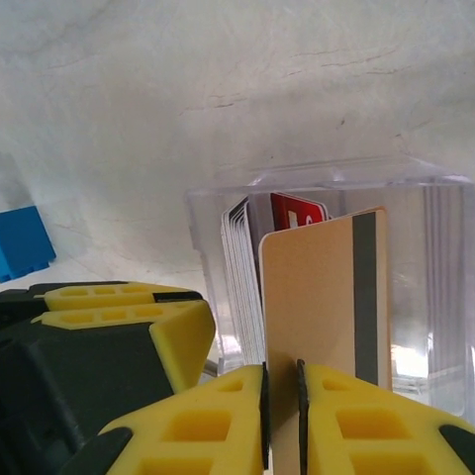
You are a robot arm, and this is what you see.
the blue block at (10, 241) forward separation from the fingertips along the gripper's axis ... 151 mm
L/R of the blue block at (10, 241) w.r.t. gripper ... Left
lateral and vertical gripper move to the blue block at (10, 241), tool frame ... Left: 173 mm; down: 38 mm
